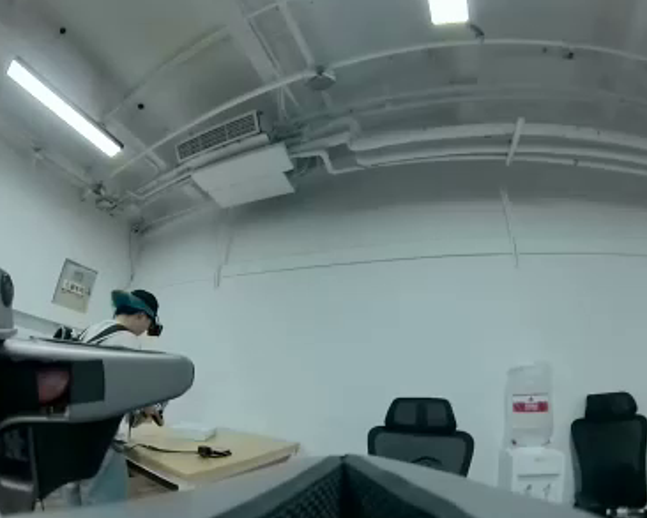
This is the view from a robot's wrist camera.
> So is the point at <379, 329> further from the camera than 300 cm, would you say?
no
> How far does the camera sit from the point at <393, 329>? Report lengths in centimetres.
Approximately 168.8 cm.
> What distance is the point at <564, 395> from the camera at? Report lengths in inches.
I'd say 43.1 in.
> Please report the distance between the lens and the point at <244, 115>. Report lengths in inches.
Around 76.6 in.
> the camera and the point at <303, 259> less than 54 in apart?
no
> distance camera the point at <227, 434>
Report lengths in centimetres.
Maybe 154.2 cm.
